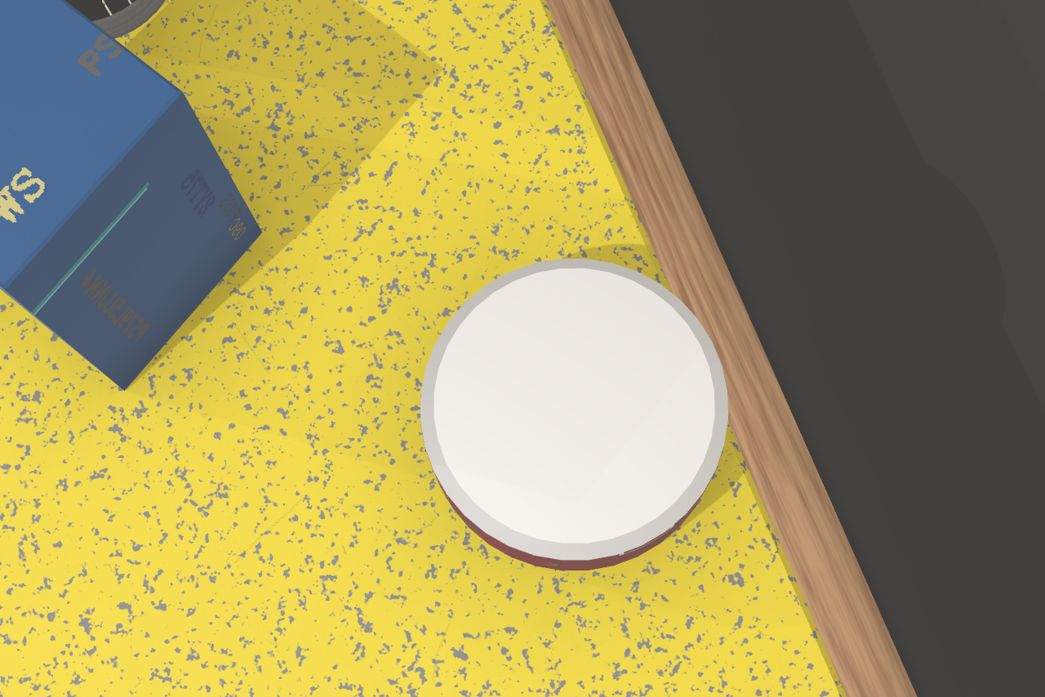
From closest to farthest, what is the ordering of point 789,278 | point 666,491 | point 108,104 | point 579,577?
point 108,104
point 666,491
point 579,577
point 789,278

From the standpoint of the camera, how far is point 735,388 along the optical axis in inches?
53.11

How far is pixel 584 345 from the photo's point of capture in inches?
18.46

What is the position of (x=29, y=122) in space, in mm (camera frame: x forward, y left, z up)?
(404, 117, 54)

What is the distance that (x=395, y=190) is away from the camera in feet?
1.698

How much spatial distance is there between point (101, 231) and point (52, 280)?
0.056 feet

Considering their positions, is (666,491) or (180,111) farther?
(666,491)

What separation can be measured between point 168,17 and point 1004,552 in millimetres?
593

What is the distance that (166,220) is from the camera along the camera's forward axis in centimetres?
44.8

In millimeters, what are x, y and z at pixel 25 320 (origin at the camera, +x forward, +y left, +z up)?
(510, 149, 8)

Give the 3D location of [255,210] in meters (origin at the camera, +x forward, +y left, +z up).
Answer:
(0.517, 0.081, 0.042)

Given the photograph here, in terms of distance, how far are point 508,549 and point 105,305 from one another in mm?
127

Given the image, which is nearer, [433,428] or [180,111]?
[180,111]

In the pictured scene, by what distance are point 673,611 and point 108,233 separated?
190mm

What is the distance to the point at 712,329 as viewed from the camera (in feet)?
4.464

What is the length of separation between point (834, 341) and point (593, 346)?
26.87 inches

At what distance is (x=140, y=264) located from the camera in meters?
0.452

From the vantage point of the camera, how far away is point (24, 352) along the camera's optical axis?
0.508 m

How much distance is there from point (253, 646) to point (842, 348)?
27.25 inches

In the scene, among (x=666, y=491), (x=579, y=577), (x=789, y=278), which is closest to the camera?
(x=666, y=491)

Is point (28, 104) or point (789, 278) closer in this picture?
point (28, 104)

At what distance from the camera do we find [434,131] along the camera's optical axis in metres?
0.522

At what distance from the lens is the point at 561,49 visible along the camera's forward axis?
1.730ft
